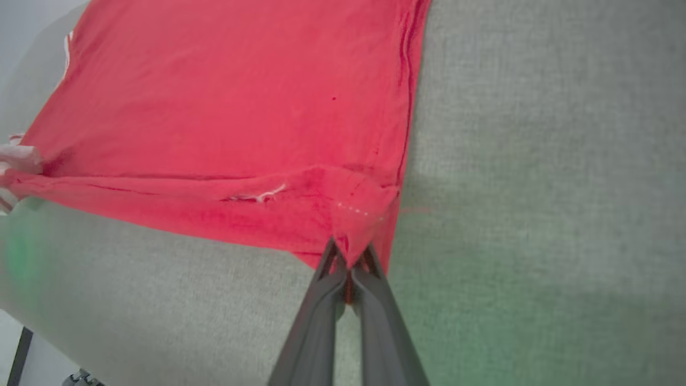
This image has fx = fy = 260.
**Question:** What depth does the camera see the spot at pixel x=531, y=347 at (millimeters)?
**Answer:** 108

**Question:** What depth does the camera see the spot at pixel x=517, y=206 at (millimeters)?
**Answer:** 119

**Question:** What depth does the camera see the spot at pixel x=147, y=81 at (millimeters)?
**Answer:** 245

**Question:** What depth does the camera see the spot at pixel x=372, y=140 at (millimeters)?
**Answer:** 150

